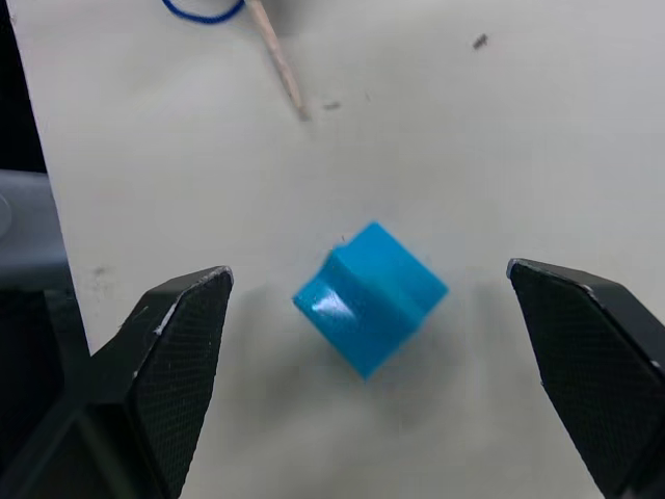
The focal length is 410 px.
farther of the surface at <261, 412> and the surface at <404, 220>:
The surface at <404, 220>
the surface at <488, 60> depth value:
5.9 inches
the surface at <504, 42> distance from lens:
6.0 inches
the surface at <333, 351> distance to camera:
4.7 inches
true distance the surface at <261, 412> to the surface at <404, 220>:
2.8 inches
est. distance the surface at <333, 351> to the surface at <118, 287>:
2.8 inches
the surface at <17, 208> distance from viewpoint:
11.8 inches
